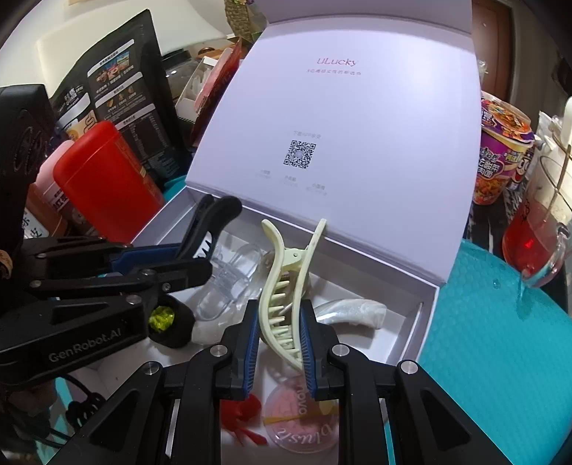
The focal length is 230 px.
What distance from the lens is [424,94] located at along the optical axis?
108 millimetres

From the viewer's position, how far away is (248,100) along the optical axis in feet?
0.565

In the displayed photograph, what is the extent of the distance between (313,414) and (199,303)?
0.127 meters

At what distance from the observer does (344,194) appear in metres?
0.128

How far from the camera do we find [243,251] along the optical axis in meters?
0.203

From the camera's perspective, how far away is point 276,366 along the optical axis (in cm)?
13.8

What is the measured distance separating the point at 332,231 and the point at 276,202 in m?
0.042

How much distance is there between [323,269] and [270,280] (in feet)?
0.199

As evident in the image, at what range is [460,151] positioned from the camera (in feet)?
0.318

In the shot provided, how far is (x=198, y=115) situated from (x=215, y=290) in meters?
0.184

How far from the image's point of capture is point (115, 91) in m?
0.187

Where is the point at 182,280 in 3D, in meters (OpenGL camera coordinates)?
(-0.058, -0.026, -0.117)

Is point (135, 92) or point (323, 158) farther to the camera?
point (135, 92)

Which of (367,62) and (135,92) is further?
(135,92)

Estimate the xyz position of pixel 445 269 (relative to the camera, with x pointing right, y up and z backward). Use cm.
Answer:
(8.5, -1.8, -9.8)

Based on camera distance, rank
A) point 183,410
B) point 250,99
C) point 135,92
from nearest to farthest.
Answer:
point 183,410
point 250,99
point 135,92

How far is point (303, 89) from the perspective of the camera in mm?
149

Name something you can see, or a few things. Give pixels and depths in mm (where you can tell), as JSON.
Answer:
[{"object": "teal mat", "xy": [498, 345]}, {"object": "pearly clip", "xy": [351, 312], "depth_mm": 121}, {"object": "black clip", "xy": [214, 220], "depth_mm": 151}, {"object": "box", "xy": [421, 327], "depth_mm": 98}, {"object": "noodle cup", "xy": [506, 157]}, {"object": "yellow-green bead", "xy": [166, 320], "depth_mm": 147}]
